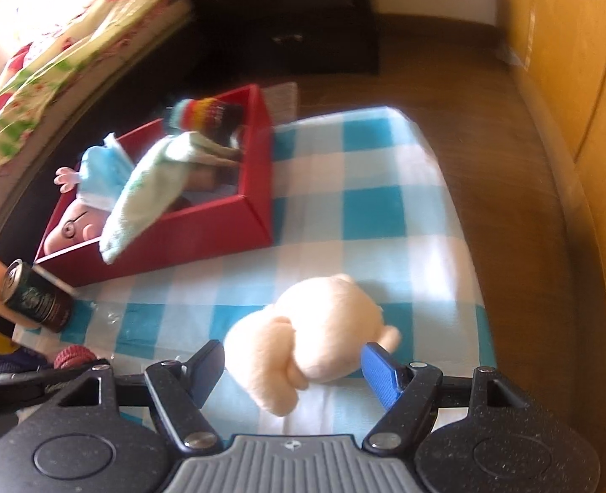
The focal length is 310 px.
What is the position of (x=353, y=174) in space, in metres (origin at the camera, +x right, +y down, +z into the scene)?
(0.049, -0.071, 0.301)

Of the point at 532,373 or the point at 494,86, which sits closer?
the point at 532,373

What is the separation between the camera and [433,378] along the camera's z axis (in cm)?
8.1

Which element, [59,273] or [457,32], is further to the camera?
[457,32]

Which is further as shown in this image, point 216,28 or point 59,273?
point 216,28

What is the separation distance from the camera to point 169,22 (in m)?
0.703

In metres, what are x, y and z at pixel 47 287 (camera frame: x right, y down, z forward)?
(-0.288, 0.039, 0.267)

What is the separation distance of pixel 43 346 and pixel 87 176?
226 millimetres

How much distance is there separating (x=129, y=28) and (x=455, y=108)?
2.894 ft

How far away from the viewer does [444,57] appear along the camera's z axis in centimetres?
88.4

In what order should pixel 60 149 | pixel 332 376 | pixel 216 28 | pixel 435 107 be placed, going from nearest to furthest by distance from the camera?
pixel 332 376 → pixel 60 149 → pixel 435 107 → pixel 216 28

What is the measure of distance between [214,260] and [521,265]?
513 millimetres

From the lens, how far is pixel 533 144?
0.609m

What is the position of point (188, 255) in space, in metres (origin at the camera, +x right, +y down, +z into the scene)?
(-0.109, 0.007, 0.284)

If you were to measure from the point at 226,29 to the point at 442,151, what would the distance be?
0.774 m

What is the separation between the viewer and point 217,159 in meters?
0.249

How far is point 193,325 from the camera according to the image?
0.842 ft

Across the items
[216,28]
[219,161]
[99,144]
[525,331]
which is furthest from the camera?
[216,28]

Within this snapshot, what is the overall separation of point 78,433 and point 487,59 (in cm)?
131.3

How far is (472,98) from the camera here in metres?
0.739

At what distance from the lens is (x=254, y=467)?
1.83 inches

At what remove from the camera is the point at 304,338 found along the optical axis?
17.3cm

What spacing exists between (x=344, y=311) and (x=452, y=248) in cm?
12.0
